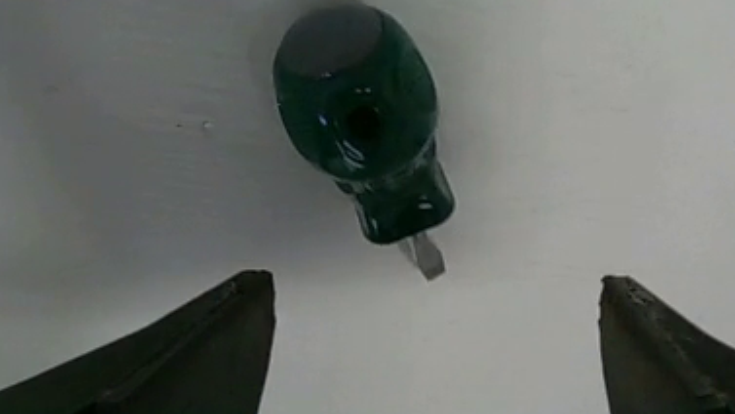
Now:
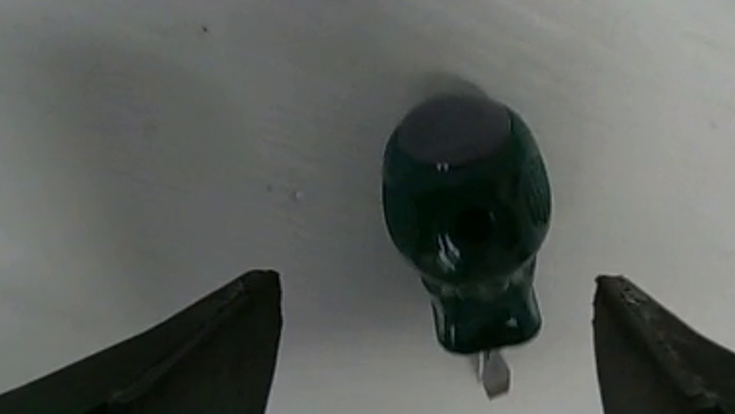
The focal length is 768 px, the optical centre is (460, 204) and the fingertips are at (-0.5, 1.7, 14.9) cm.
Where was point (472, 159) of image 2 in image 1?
[350, 63]
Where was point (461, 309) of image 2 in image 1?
[376, 202]
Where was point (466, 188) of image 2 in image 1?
[350, 91]
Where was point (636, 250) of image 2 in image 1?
[529, 123]
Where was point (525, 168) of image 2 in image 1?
[402, 63]
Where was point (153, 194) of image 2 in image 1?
[70, 148]
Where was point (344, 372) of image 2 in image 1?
[289, 280]
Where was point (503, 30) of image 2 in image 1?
out of view
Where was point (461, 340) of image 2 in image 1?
[383, 231]
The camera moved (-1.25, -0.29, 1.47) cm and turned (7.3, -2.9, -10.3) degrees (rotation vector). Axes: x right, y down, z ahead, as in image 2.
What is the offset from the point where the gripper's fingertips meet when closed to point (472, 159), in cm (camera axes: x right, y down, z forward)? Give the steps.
Match in image 1: (350, 63)
Lens distortion: small
Corrected for the turn = (350, 63) rotated by (-7.3, 2.9, 10.3) degrees = (408, 149)
Shift in x = 408 - 472 = -64 px
Pixels from centre = 408 - 460 = -52 px
Depth = (focal length * move right - pixels from centre * move ahead) / shift = (768 * (-1.25) - (-52) * 1.47) / (-64) = (-960 - (-76.44)) / (-64) = -883.56 / (-64) = 13.8 cm
Right of the camera = (x - centre x) * depth / focal length = (472 - 460) * 13.8 / 768 = 0.2 cm
Down from the camera = (y - centre y) * depth / focal length = (159 - 204) * 13.8 / 768 = -0.8 cm
Offset = (right, down, depth) - fingertips = (0.2, -0.8, 13.8) - (-0.5, 1.7, 14.9) = (0.7, -2.5, -1.1) cm
Is that point where the fingertips would close? no
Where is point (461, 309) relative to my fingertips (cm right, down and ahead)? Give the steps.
Match in image 1: (376, 202)
Lens distortion: small
Corrected for the turn = (376, 202) rotated by (-7.3, 2.9, 10.3) degrees = (407, 288)
Shift in x = 407 - 461 = -54 px
Pixels from centre = 407 - 460 = -53 px
Depth = (focal length * move right - pixels from centre * move ahead) / shift = (768 * (-1.25) - (-53) * 1.47) / (-54) = (-960 - (-77.91)) / (-54) = -882.09 / (-54) = 16.3 cm
Right of the camera = (x - centre x) * depth / focal length = (461 - 460) * 16.3 / 768 = 0.0 cm
Down from the camera = (y - centre y) * depth / focal length = (309 - 204) * 16.3 / 768 = 2.2 cm
Offset = (right, down, depth) - fingertips = (0.0, 2.2, 16.3) - (-0.5, 1.7, 14.9) = (0.5, 0.5, 1.4) cm
Is that point where the fingertips would close? maybe
